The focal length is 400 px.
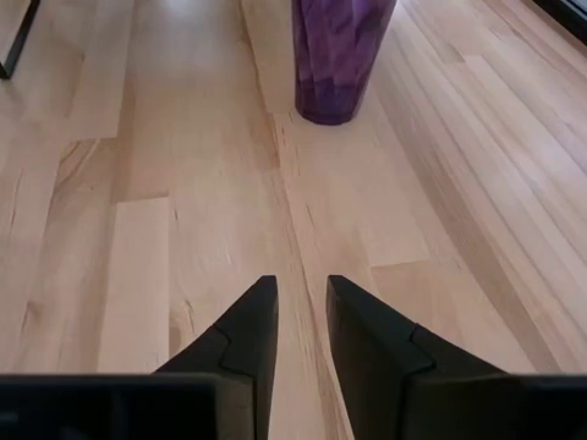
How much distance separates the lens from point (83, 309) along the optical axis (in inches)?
9.80

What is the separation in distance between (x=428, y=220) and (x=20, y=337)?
0.960ft

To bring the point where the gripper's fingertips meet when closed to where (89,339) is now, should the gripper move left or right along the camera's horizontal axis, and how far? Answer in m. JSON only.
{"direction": "left", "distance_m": 0.130}

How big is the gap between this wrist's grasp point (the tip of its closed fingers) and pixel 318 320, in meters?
0.153

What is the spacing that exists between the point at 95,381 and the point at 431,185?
331mm

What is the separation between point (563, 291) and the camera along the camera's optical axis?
0.281 meters

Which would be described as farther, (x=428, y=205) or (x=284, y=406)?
(x=428, y=205)

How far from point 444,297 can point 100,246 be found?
0.242 m

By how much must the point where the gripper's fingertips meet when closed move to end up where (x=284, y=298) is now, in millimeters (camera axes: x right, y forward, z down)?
(-11, 154, 33)

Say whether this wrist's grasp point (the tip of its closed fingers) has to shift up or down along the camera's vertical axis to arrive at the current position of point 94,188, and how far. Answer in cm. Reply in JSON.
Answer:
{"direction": "up", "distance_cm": 4.4}

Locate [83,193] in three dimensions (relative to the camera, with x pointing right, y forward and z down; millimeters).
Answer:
(-168, 309, -21)

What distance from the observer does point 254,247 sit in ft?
0.941

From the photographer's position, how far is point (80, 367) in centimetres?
22.7

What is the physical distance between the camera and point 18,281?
0.847 feet

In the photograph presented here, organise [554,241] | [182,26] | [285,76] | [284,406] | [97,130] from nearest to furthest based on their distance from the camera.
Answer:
[284,406]
[554,241]
[97,130]
[285,76]
[182,26]

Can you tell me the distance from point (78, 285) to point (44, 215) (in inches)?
2.94

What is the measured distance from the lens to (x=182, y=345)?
24.0 cm

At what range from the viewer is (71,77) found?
405 mm

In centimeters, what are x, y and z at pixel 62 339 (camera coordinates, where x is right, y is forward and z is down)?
(-14.2, 23.6, 7.4)

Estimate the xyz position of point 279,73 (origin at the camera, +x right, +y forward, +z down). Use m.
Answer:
(-0.016, 0.426, -0.156)

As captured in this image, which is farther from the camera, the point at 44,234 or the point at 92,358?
the point at 44,234

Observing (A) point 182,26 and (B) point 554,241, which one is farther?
(A) point 182,26

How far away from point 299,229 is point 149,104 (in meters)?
0.205

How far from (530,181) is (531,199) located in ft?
0.072

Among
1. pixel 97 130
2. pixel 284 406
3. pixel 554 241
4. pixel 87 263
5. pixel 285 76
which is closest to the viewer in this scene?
pixel 284 406

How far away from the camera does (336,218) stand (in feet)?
1.012

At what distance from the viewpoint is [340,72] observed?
34.5cm
